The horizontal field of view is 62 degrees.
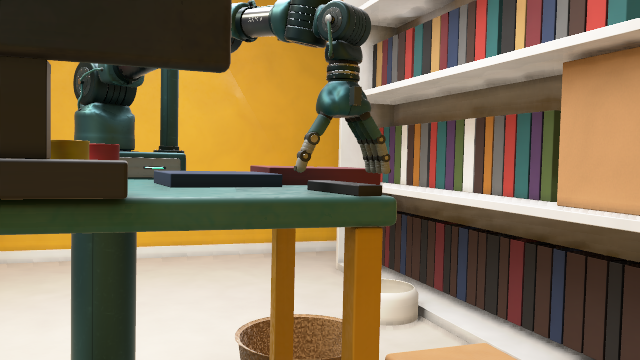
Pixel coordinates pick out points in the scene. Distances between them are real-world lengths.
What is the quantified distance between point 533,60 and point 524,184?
0.560 meters

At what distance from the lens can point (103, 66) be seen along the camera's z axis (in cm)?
135.5

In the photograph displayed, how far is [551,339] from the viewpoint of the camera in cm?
220.3

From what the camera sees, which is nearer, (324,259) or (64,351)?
(64,351)

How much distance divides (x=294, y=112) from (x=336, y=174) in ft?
11.152

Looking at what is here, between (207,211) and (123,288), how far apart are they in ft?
2.669

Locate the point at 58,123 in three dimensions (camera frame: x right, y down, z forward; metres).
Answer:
(-1.918, -0.414, 3.915)

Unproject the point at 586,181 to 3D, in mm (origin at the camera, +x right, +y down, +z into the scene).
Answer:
(945, 5, 1893)

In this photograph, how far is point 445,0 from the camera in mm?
3207

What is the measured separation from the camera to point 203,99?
4.258 metres

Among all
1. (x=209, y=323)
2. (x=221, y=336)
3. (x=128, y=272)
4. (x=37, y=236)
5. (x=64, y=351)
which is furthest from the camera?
(x=37, y=236)

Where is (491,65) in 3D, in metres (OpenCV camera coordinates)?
(0.715, -0.478, 2.227)

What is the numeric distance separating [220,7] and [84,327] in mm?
1039

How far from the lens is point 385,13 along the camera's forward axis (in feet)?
11.565

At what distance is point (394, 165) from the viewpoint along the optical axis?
11.575 ft

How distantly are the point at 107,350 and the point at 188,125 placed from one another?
2.975 m

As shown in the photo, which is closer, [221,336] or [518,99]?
[221,336]

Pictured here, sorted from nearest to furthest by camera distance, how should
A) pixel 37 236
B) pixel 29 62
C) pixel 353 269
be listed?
pixel 29 62, pixel 353 269, pixel 37 236

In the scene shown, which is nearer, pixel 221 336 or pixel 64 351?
pixel 64 351

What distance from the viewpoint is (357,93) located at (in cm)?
89.4

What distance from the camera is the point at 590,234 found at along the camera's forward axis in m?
2.249

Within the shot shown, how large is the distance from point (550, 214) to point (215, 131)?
2.963 m

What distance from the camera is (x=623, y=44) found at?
1.780 m
